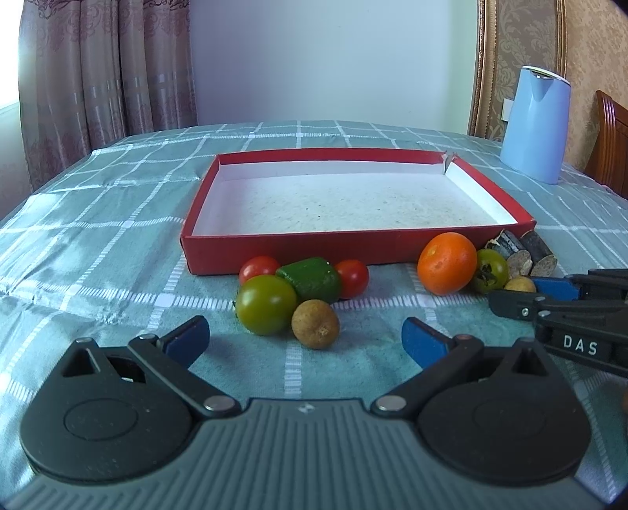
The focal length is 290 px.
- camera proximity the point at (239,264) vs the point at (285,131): point at (239,264)
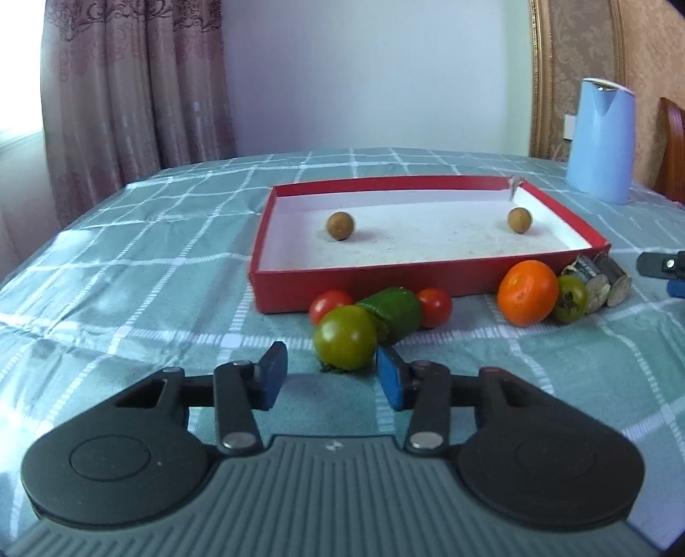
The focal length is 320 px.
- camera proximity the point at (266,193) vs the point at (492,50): point at (266,193)
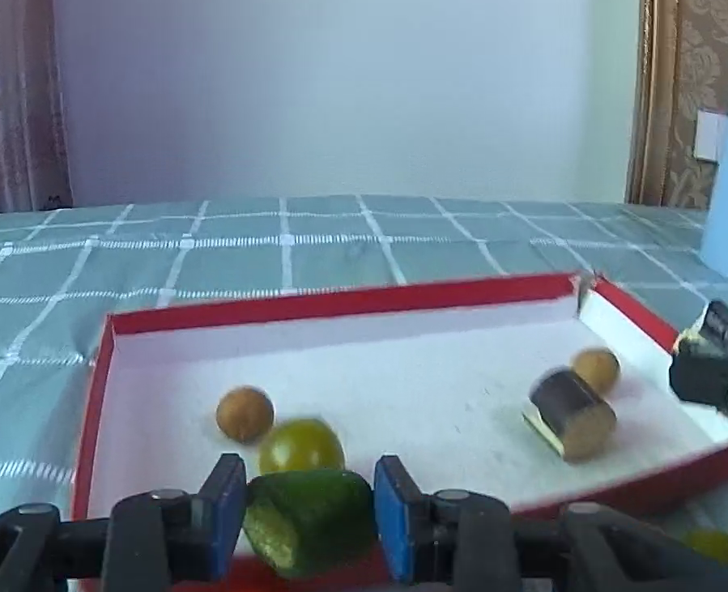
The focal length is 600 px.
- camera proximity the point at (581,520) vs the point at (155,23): point at (581,520)
